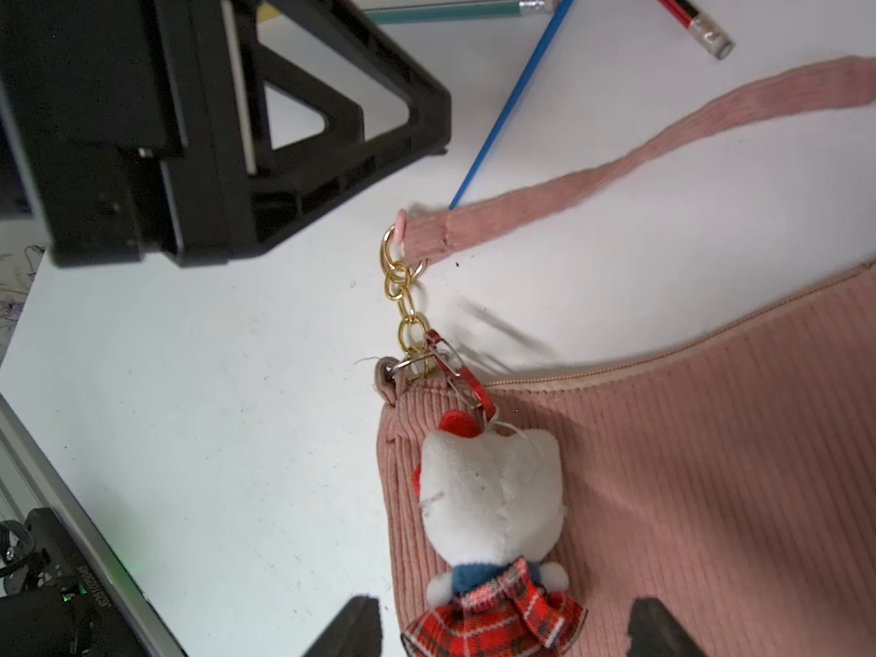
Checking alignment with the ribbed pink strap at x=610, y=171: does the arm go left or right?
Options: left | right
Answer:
right
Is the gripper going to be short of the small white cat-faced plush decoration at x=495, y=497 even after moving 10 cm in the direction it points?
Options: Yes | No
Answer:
No
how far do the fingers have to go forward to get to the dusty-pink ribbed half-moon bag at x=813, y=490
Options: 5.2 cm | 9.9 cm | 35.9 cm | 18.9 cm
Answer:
5.2 cm
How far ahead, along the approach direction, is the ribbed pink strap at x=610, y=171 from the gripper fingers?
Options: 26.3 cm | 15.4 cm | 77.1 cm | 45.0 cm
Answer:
15.4 cm
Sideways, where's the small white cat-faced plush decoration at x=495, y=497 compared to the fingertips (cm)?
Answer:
Left: 0.1 cm.
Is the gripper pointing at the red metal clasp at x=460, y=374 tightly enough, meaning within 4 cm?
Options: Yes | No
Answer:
Yes
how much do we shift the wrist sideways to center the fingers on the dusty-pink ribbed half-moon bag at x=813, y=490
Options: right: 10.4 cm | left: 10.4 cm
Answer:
right: 10.4 cm
